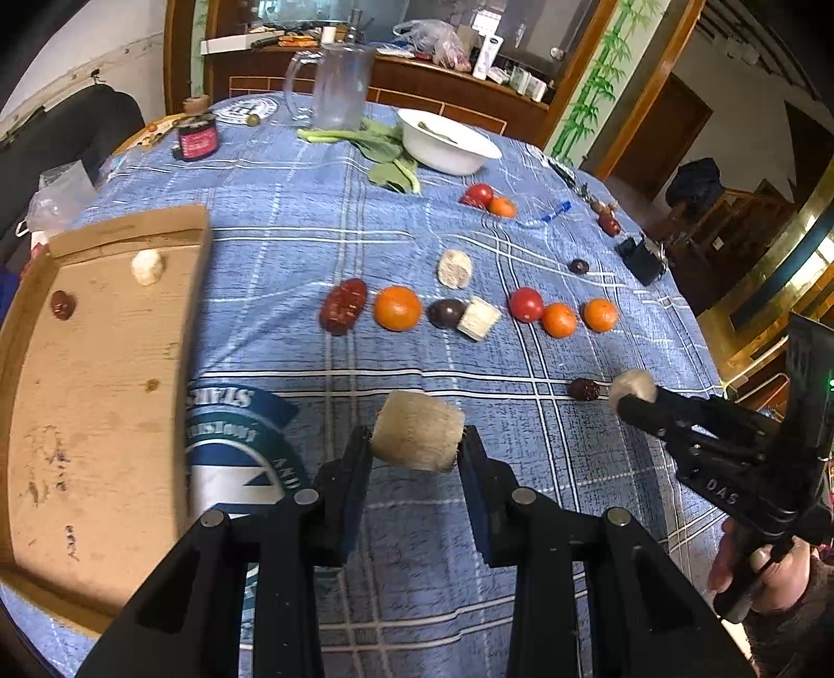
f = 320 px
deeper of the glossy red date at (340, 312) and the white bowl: The white bowl.
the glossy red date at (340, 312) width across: 24 millimetres.
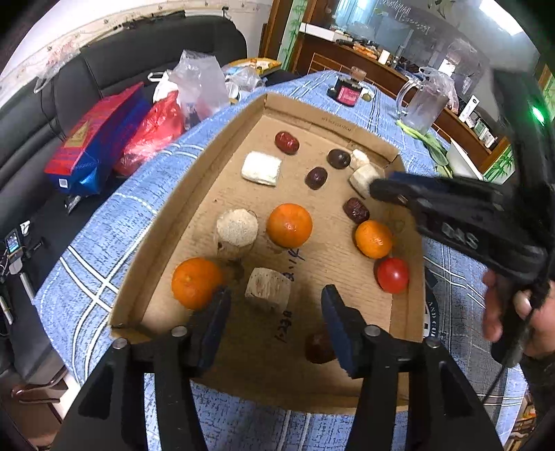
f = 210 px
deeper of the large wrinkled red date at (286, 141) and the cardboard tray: The large wrinkled red date.
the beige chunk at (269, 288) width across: 27 millimetres.
